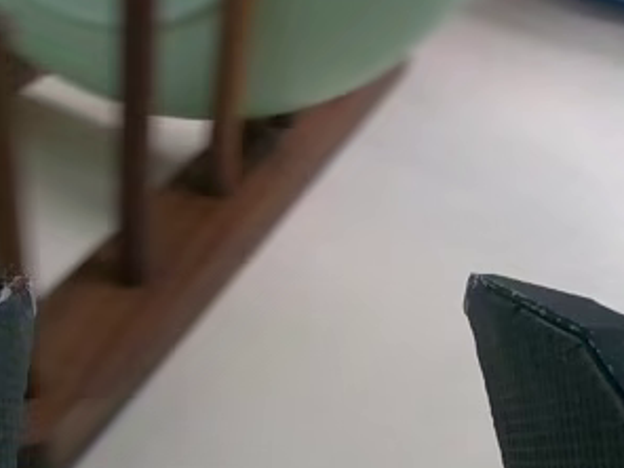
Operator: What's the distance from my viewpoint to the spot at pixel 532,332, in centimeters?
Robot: The camera is 9.3 centimeters from the spot at pixel 532,332.
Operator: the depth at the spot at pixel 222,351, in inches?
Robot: 8.1 inches or so.
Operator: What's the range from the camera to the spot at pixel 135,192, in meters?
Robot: 0.176 meters or so.
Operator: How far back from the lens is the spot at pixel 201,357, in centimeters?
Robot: Looks like 20.4 centimeters.
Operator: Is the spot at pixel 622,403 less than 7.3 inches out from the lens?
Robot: Yes
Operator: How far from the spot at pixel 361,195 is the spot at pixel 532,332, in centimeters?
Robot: About 17.1 centimeters, straight-line.
